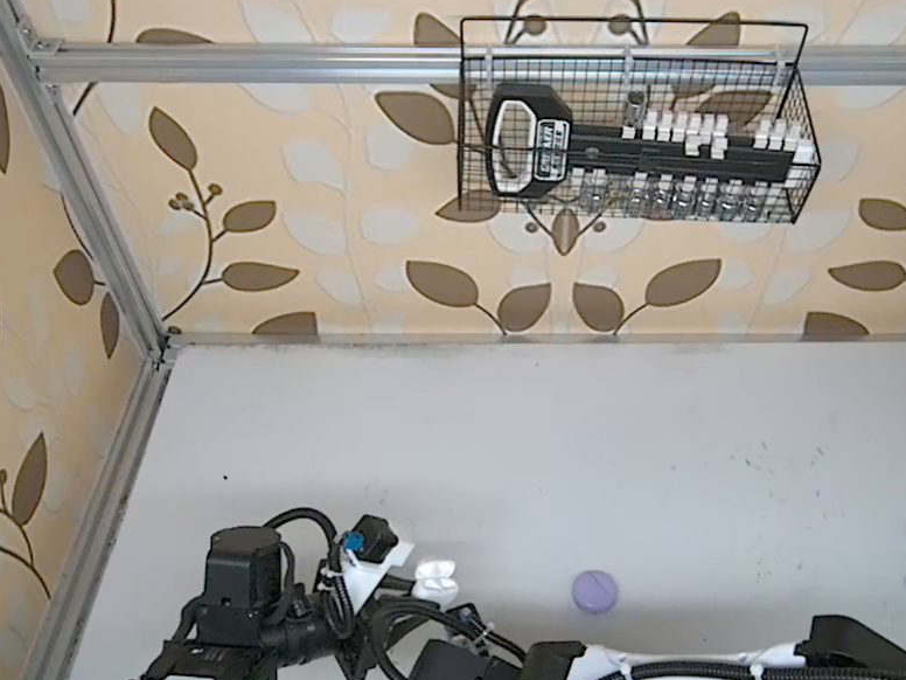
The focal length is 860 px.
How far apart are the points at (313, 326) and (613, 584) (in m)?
0.591
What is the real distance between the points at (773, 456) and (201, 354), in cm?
80.2
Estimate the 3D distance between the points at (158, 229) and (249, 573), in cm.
64.4
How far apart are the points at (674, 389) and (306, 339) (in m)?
0.531
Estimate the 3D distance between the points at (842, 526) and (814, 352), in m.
0.297
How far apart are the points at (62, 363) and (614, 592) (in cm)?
71.9
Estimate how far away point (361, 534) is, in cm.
71.7
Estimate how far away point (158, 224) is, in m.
1.125
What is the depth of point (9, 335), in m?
0.933
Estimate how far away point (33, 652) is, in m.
0.987
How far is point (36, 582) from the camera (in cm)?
99.8
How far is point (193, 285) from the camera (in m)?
1.208
